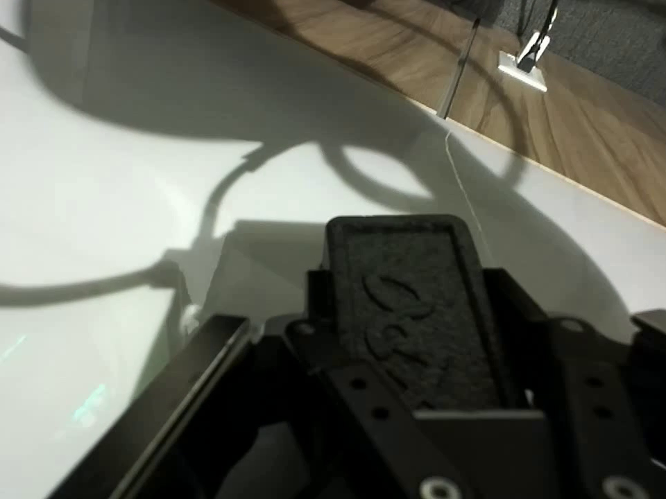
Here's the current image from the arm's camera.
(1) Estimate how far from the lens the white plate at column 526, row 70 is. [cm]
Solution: 84.0 cm
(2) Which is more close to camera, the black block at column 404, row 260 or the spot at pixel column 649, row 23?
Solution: the black block at column 404, row 260
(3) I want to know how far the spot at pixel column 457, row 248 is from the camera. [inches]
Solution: 6.4 in
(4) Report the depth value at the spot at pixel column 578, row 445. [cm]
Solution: 7.7 cm
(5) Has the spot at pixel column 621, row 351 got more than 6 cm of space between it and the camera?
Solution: yes
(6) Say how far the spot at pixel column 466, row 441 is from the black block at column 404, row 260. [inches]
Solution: 3.0 in
